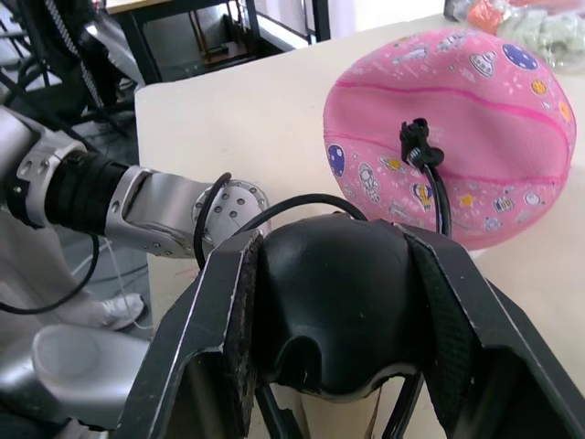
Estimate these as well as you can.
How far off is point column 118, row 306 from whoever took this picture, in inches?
Approximately 44.5 inches
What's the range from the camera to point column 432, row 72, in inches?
Approximately 9.8 inches
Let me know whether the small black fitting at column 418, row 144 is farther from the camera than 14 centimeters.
Yes
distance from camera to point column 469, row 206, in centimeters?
Approximately 23.4 centimeters
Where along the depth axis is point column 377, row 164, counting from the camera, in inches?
Approximately 10.5 inches
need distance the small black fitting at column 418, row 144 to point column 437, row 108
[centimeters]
Approximately 4.5 centimeters
